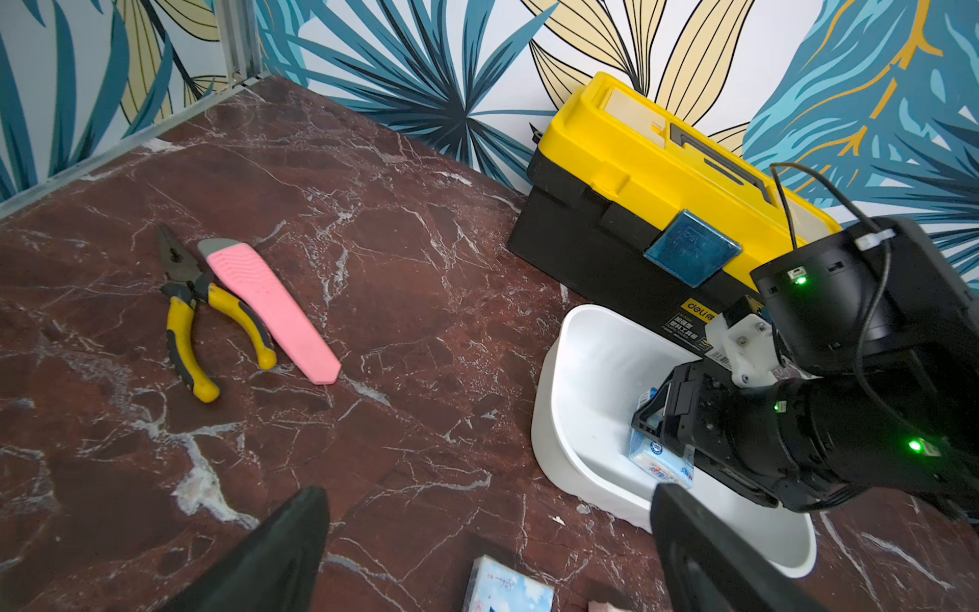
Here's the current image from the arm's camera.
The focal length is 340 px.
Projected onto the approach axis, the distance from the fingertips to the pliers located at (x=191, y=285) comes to 0.183 meters.
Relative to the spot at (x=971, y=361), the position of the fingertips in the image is lower.
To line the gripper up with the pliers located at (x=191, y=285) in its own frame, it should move 0.232 meters left and 0.021 meters down.
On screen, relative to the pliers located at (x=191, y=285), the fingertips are lower.
